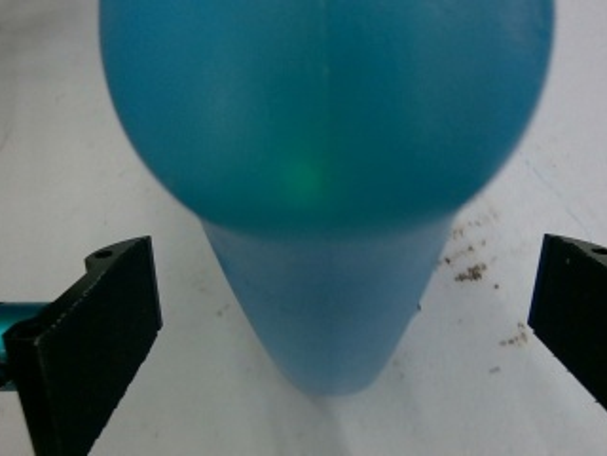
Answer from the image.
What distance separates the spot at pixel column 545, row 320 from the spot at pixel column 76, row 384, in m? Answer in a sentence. As the crow flies, the spot at pixel column 545, row 320 to the spot at pixel column 76, row 384 is 0.096 m.
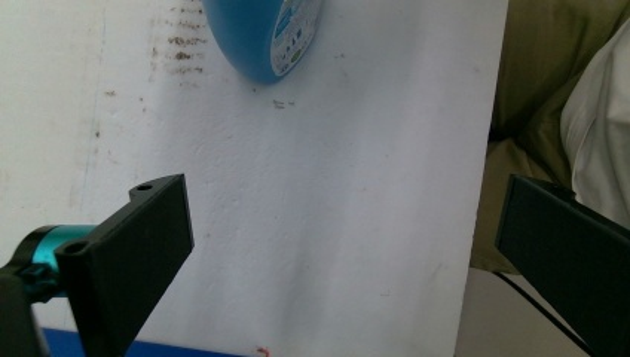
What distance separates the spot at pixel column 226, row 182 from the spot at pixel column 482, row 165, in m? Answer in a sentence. As the crow flies, the spot at pixel column 226, row 182 to the spot at pixel column 482, row 165 is 0.196 m.
